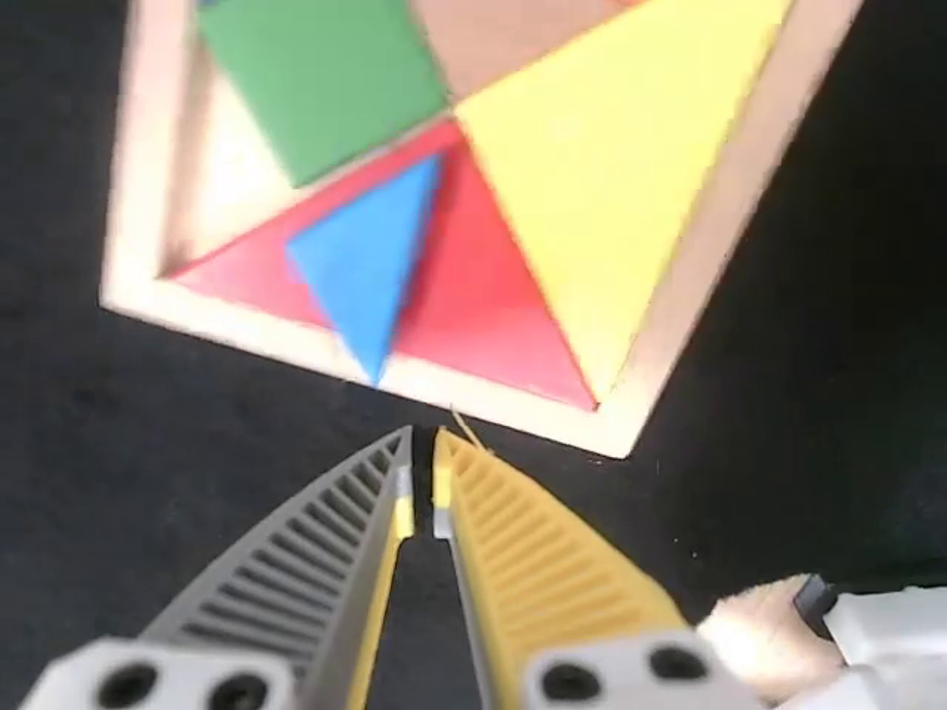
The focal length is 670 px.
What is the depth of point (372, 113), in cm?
12.6
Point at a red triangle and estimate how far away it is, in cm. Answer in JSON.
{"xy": [474, 317], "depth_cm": 14.1}
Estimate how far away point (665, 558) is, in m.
0.17
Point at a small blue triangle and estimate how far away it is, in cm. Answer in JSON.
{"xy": [363, 266], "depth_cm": 13.0}
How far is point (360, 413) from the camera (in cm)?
15.9
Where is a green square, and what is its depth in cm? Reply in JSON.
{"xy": [318, 76], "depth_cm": 12.5}
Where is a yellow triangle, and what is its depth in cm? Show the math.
Location: (622, 178)
Endpoints: (473, 96), (694, 199)
Span in the image = sqrt((694 - 473)**2 + (199 - 96)**2) = 244 px
Physical span ~ 4.6 cm
Depth = focal length * physical span / span in the image = 670 * 4.6 / 244 = 12.6 cm
